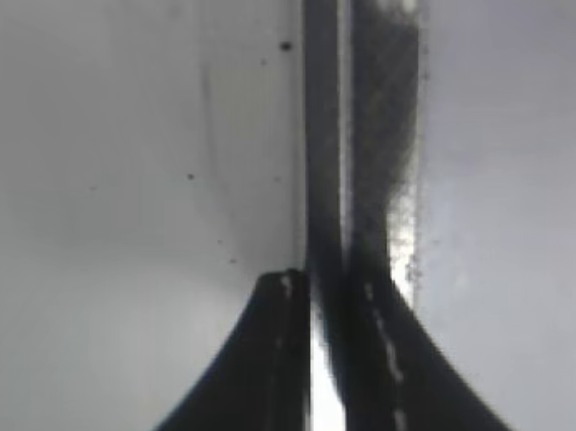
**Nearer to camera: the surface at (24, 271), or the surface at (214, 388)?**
the surface at (214, 388)

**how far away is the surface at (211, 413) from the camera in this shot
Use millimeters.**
about 84 mm

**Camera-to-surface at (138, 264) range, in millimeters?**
about 128 mm

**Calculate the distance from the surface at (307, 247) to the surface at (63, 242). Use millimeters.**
about 37 mm

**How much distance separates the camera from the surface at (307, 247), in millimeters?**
about 127 mm

